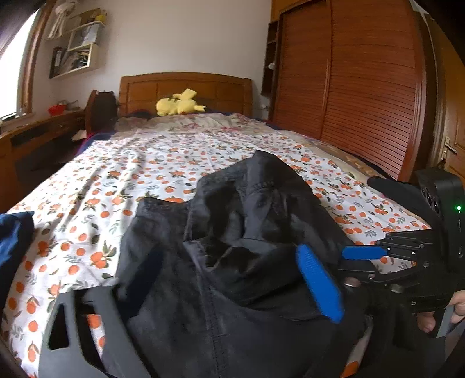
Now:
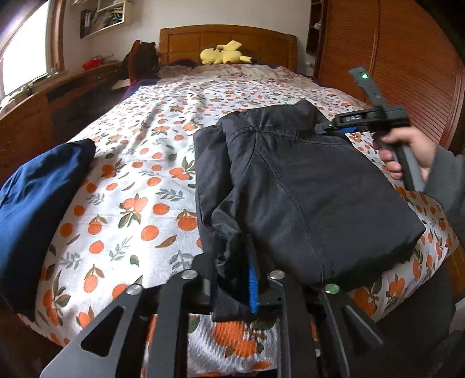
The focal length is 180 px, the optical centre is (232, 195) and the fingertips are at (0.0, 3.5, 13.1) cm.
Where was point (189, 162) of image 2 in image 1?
[109, 246]
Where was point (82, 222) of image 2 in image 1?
[23, 299]
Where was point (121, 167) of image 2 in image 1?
[53, 246]
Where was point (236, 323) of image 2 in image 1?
out of view
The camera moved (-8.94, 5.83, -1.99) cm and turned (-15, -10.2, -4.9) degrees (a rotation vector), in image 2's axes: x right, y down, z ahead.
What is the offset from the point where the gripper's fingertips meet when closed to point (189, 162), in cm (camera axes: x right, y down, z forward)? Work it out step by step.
Match in image 1: (109, 246)
Lens distortion: too large to triangulate
Estimated depth: about 30.0 cm
Right of the camera: about -7.3 cm
Down from the camera: about -5.7 cm
From the fingertips = (right, down, depth) - fingertips = (-7.3, -5.7, 30.0) - (0.0, 3.5, 13.1) = (-7.3, -9.2, 16.9) cm
Between the fingers? no
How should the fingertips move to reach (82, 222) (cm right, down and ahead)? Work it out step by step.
Match in image 1: (23, 299)
Lens distortion: too large to triangulate
Estimated depth: about 17.6 cm
Right of the camera: about -20.0 cm
Down from the camera: about 3.6 cm
From the fingertips = (right, down, depth) - fingertips = (-20.0, 3.6, 17.6) - (0.0, 3.5, 13.1) = (-20.0, 0.1, 4.5) cm
Between the fingers? no
